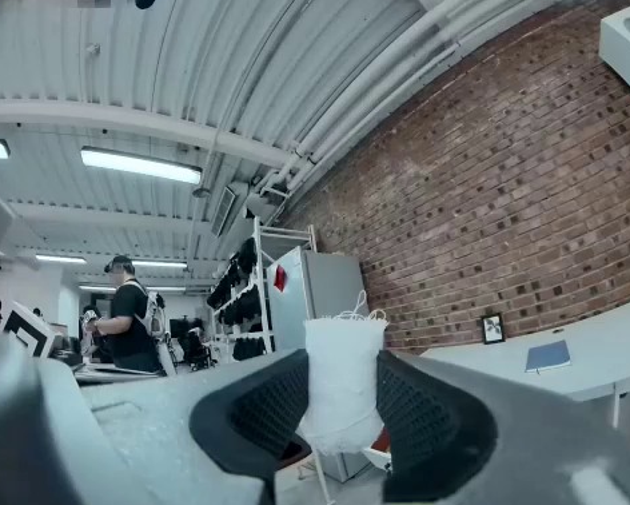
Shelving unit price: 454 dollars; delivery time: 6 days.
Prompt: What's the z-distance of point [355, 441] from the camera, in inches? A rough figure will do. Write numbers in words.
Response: Three inches

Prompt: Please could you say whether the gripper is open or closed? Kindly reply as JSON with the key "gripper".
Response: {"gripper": "closed around a white object"}

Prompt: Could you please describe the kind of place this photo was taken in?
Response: It is an indoor workspace with a brick wall, a white ceiling with exposed pipes, and strip lighting.

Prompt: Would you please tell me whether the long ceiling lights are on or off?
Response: The long ceiling lights are on.

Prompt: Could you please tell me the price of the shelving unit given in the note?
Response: 454 dollars

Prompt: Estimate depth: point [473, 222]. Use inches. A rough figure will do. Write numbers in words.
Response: Thirty-six inches

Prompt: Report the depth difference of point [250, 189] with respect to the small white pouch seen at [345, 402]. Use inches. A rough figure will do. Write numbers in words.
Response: Ninety-six inches

